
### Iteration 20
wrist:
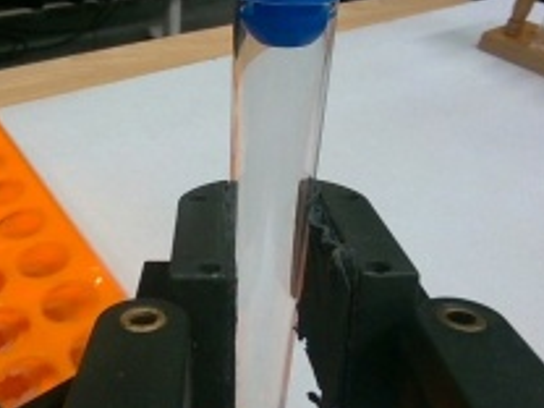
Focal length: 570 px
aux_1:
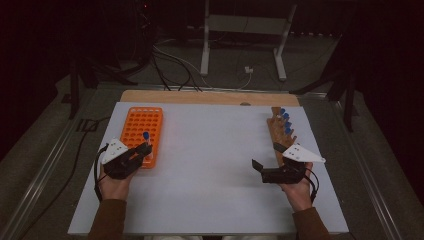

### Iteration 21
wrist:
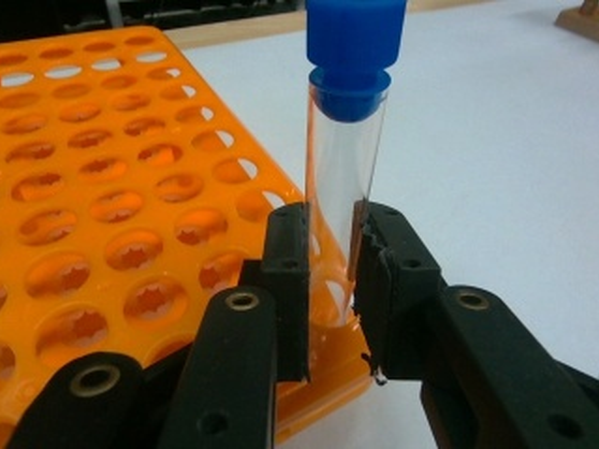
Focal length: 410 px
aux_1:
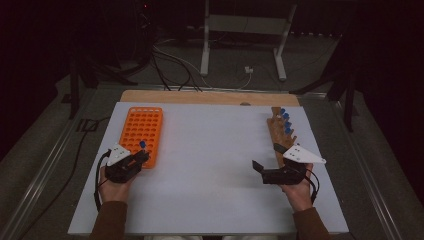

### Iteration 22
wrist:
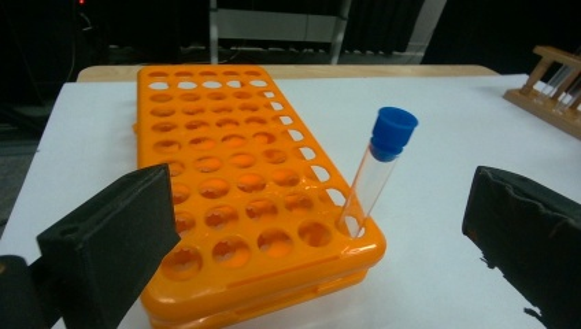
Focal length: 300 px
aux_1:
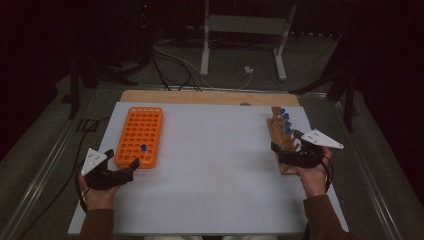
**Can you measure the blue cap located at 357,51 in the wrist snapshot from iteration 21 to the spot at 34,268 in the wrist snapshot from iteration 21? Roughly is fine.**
0.12 m.

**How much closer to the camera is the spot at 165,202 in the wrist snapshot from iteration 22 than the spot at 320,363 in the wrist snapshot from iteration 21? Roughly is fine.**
0.02 m.

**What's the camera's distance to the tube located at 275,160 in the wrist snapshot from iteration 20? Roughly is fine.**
0.07 m.

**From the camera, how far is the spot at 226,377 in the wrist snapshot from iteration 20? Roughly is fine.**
0.08 m.

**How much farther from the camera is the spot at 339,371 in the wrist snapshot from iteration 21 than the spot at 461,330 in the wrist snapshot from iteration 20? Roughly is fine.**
0.03 m.

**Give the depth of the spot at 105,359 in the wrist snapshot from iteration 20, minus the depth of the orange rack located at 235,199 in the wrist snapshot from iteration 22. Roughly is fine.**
-0.11 m.

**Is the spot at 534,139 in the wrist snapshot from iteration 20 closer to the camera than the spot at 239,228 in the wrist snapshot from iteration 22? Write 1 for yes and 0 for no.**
0

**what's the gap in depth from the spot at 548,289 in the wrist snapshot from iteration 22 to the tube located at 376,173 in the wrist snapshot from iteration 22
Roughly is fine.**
0.07 m.

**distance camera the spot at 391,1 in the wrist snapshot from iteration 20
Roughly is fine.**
0.67 m.

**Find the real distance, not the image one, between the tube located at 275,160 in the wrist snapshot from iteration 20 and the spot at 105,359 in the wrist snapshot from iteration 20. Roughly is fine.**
0.03 m.

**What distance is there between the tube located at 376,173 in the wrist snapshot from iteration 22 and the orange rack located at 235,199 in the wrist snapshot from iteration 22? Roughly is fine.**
0.08 m.

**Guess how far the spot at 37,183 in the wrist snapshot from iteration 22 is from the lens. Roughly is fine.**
0.22 m.

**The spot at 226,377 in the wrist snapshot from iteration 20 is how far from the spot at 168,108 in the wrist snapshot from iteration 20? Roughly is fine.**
0.31 m.

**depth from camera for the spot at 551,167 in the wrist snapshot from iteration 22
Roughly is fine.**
0.34 m.

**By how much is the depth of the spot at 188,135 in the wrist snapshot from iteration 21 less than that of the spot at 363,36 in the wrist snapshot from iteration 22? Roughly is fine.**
2.21 m.

